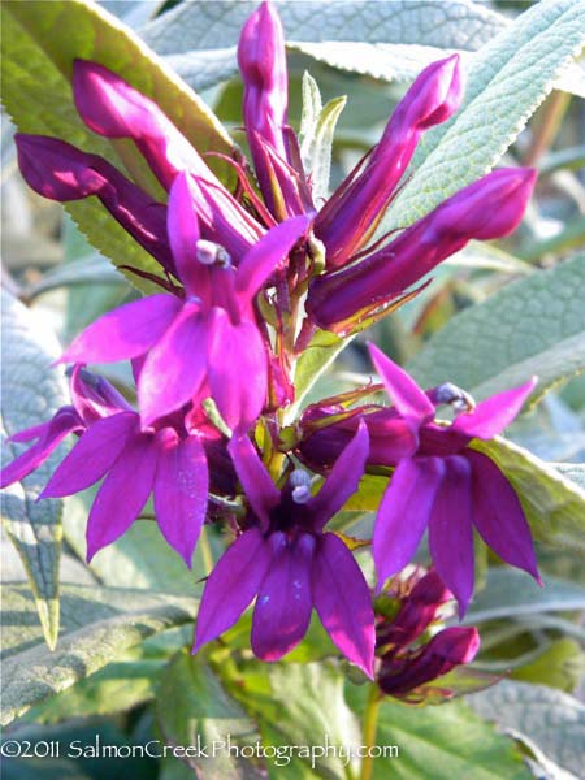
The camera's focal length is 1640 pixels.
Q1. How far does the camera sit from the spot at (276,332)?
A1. Approximately 212 mm.

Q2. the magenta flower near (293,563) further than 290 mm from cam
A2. no

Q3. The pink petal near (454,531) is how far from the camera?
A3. Close to 190 mm.

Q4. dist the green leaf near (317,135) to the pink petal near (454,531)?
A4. ~66 mm

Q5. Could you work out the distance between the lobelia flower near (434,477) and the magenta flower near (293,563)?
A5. They're about 20 mm apart.

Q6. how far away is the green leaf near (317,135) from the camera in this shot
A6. Estimated at 229 mm.

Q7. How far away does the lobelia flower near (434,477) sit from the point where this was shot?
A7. The lobelia flower near (434,477) sits about 189 mm away.

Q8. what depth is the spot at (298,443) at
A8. I'd say 207 mm.

